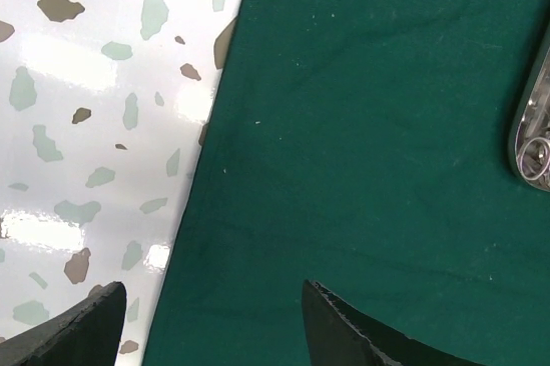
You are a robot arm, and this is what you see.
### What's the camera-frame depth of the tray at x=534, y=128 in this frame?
24.9 centimeters.

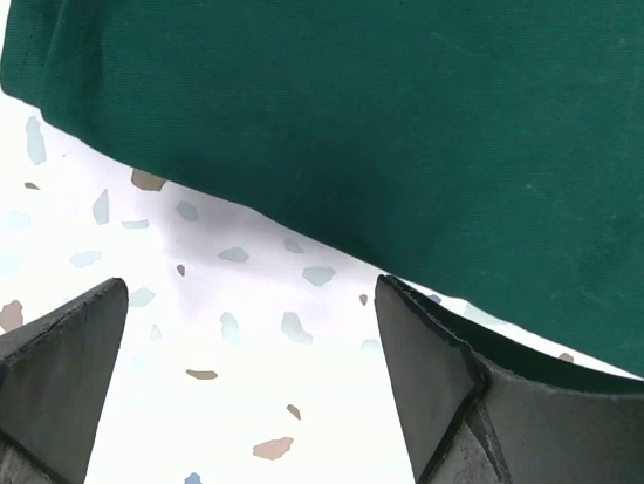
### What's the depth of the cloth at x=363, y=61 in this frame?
14.0 centimeters.

